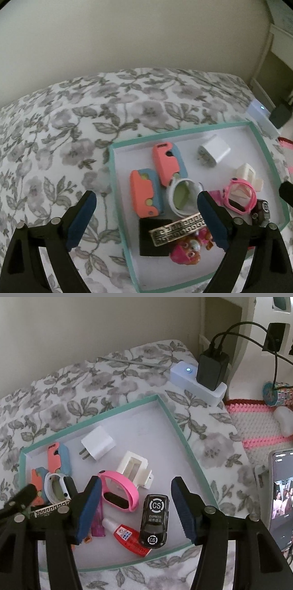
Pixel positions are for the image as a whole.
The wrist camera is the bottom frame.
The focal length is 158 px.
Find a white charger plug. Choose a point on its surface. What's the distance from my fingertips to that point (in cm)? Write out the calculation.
Where the fingertips would meet: at (136, 480), depth ≈ 12.9 cm
White charger plug: at (99, 447), depth ≈ 23.4 cm
Forward = object depth - fingertip depth = 23.4 - 12.9 = 10.5 cm
Right of the fingertips ≈ -5.5 cm
Down from the fingertips ≈ -2.2 cm
Distance = sqrt(forward^2 + right^2 + down^2) = sqrt(10.5^2 + (-5.5)^2 + (-2.2)^2) = 12.1 cm
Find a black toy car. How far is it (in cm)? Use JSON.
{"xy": [155, 521], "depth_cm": 16.2}
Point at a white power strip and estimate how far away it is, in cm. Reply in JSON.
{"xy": [196, 383], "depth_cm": 26.5}
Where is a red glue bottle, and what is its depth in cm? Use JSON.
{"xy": [130, 536], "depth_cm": 17.1}
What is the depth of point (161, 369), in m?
0.337
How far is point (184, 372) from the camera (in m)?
0.282
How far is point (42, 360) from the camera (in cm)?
41.5
